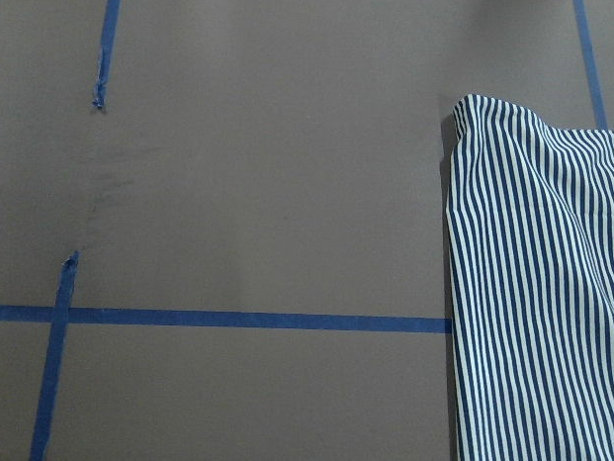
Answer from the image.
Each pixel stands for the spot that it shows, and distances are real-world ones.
What's the length of the vector from pixel 544,18 to pixel 228,76? No need to be exact. Say it as you would aloud.

Two hundred eighty millimetres

Estimate depth: pixel 326,138. No need to be exact. Say it as you would aloud.

Three hundred forty-eight millimetres

Which is farther out, pixel 570,32 or pixel 313,436?

Pixel 570,32

Tell me the distance from the camera to pixel 374,447. No need to be exact. Say it as you would aloud.

Two hundred eighty-seven millimetres

Let me know the depth of pixel 228,76. No need to be exact. Say it as you would aloud.

Three hundred fifty-six millimetres

Along the viewing direction, how far away is pixel 462,104? No need to be exact. Say it as you would aloud.

Three hundred fifty-six millimetres

